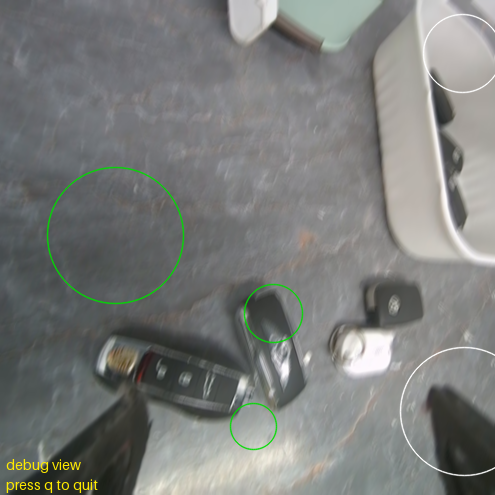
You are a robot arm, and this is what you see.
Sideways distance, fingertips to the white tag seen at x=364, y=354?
Right by 5.8 centimetres

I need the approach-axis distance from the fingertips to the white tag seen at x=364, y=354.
Roughly 9.9 centimetres

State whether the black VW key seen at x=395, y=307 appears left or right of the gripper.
Right

